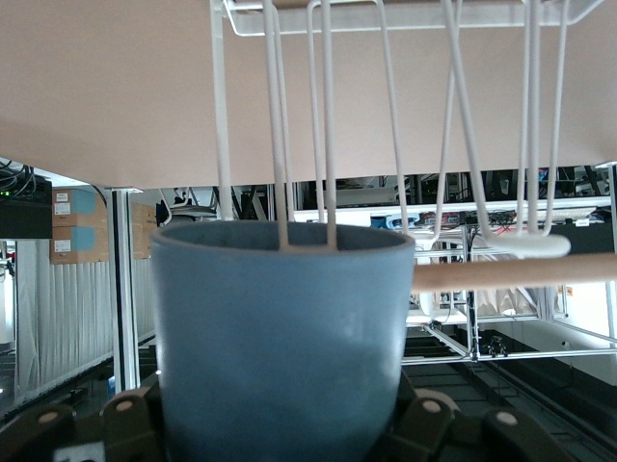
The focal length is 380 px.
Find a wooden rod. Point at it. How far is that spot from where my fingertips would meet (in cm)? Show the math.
Where the fingertips would meet: pixel (288, 376), depth: about 16.4 cm
Wooden rod: pixel (599, 267), depth: about 16.9 cm
Ahead = object depth - fingertip depth = 16.9 - 16.4 = 0.5 cm
Right of the fingertips: about 14.2 cm
Down from the fingertips: about -4.8 cm
Distance = sqrt(ahead^2 + right^2 + down^2) = sqrt(0.5^2 + 14.2^2 + (-4.8)^2) = 15.0 cm
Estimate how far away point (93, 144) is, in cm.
50.8
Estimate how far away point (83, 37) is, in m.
0.262
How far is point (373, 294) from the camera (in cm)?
8.6
